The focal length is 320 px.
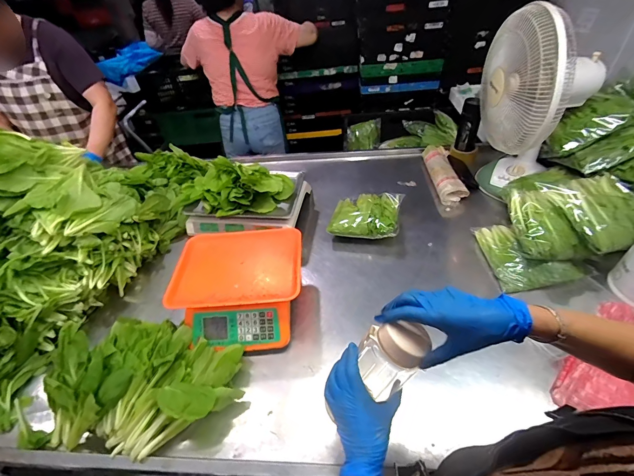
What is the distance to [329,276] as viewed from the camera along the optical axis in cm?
86.0

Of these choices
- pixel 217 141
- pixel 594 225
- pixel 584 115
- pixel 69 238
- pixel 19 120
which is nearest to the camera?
pixel 594 225

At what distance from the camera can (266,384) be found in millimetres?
671

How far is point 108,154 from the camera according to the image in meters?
1.52

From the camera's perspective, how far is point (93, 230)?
0.82m

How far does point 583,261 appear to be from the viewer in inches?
30.74

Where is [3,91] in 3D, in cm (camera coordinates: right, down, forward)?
(-123.1, -57.4, 124.4)

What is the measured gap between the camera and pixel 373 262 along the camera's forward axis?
88.4 centimetres

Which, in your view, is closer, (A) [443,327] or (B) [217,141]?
(A) [443,327]

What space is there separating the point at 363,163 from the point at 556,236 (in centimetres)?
69.8

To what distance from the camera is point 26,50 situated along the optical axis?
1.18 m

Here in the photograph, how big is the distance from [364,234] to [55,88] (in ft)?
4.50

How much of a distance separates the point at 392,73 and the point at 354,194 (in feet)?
2.56

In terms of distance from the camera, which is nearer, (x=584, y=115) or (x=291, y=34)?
(x=584, y=115)

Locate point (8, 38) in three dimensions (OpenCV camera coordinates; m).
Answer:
(-1.104, -0.713, 1.136)

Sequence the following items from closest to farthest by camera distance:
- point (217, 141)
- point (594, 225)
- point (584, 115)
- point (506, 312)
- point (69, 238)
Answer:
point (506, 312) < point (594, 225) < point (69, 238) < point (584, 115) < point (217, 141)

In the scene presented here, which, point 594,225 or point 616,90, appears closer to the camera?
point 594,225

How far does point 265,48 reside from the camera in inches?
56.70

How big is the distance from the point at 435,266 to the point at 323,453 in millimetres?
527

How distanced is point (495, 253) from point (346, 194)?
0.52 m

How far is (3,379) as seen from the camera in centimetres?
70.0

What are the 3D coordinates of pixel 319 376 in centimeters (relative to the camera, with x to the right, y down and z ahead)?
(0.5, 29.1, 66.9)

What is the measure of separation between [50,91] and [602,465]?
5.939 ft
